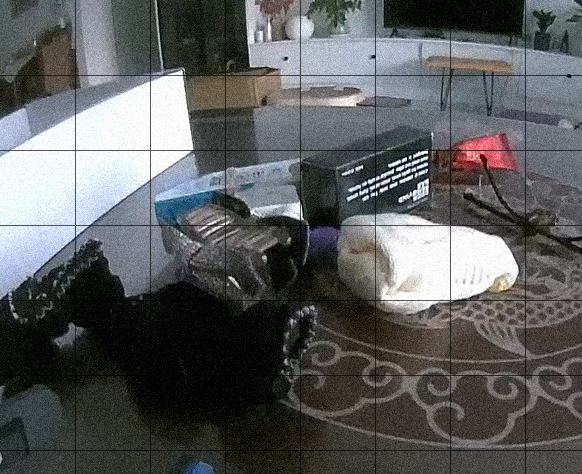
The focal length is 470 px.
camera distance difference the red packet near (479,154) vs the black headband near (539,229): 11.3 centimetres
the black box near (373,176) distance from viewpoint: 33.4 centimetres
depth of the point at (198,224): 26.5 centimetres
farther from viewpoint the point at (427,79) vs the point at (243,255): the point at (427,79)
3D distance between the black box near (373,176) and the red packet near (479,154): 16.0 centimetres
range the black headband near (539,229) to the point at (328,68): 293.7 centimetres
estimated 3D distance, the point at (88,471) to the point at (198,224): 14.1 centimetres
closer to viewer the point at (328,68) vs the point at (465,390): the point at (465,390)
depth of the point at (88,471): 18.8 centimetres
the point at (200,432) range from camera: 20.1 centimetres
